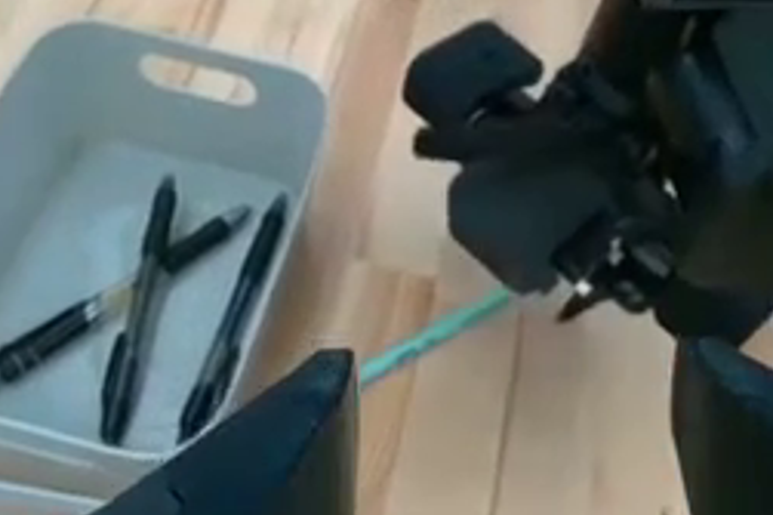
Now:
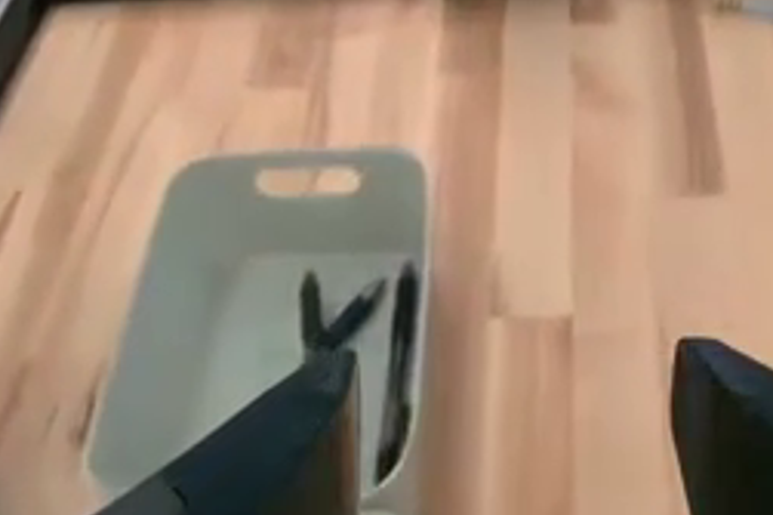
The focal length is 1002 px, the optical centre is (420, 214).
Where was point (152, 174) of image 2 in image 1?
[14, 12]
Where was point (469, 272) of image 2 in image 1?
[340, 212]
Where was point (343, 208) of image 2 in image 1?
[225, 116]
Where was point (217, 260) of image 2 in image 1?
[67, 127]
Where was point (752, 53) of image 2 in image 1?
hidden
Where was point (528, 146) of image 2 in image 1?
hidden
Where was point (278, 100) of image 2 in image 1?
out of view
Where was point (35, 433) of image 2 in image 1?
out of view
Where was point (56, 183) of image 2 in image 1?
out of view
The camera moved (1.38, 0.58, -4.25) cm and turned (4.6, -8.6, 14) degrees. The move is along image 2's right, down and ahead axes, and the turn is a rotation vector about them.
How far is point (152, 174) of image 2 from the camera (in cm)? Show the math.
Match in image 1: (14, 12)
Lens distortion: small
Without the rotation = (14, 12) rotated by (-4.6, 8.6, -14) degrees = (157, 182)
Disparity in y = 182 - 174 = 8 px, too small to triangulate
Estimated depth ≈ 64.1 cm
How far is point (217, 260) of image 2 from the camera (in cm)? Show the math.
Match in image 1: (67, 127)
Lens distortion: small
Without the rotation = (67, 127) rotated by (-4.6, 8.6, -14) degrees = (227, 275)
Disparity in y = 275 - 260 = 15 px
Pixels from centre = 275 - 214 = 61 px
Depth = (focal length × move down - pixels from centre × move ahead) / disparity = (1002 × 0.58 - 61 × (-4.25)) / 15 = (581.16 - (-259.25)) / 15 = 840.41 / 15 = 56.0 cm
